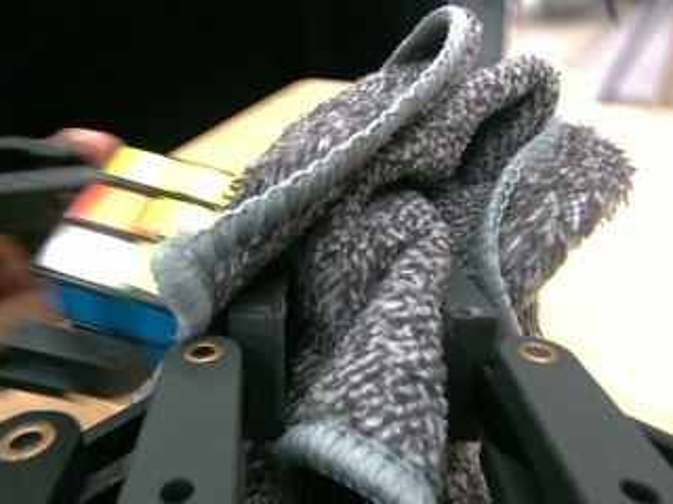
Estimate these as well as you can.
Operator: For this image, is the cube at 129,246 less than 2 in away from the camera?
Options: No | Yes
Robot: No
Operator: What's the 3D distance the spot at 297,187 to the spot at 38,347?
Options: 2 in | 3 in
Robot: 3 in
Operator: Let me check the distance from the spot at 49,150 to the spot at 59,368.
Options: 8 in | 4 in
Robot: 4 in
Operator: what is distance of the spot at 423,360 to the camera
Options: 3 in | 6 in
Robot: 3 in
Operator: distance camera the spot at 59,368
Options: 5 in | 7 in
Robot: 5 in
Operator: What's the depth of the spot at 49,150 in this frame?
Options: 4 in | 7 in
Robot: 7 in
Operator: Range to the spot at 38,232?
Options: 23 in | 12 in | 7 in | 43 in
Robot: 7 in
